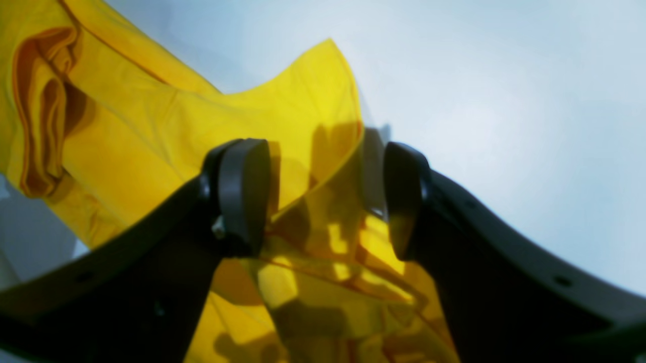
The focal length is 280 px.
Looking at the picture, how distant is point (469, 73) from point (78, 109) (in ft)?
0.71

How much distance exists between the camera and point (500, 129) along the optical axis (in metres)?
0.11

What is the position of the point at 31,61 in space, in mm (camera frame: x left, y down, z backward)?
(177, -73, -163)

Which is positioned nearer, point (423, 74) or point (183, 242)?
point (183, 242)

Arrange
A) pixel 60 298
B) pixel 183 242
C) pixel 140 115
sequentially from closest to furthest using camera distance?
pixel 60 298
pixel 183 242
pixel 140 115

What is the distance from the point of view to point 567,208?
0.11 m

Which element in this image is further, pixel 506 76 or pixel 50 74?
pixel 50 74

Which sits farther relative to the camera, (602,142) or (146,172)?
(146,172)

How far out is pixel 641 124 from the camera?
0.10m

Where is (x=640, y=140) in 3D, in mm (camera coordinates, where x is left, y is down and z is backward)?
(-118, -15, -100)

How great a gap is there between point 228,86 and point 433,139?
107 mm

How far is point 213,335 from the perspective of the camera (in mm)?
168

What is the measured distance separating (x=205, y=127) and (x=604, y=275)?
0.19m

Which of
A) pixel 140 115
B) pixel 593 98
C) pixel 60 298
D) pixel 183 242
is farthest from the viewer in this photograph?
pixel 140 115

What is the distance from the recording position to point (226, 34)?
0.473 feet

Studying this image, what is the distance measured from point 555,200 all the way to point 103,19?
255 millimetres

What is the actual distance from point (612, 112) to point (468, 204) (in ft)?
0.27

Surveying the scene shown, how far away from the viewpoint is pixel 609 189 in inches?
4.14

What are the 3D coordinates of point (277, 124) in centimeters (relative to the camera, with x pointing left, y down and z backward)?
(2.3, -2.9, -14.0)

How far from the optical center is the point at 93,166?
17.0 centimetres

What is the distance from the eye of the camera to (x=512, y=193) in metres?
0.12

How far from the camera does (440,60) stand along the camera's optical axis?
117 mm

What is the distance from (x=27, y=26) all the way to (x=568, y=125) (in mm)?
299
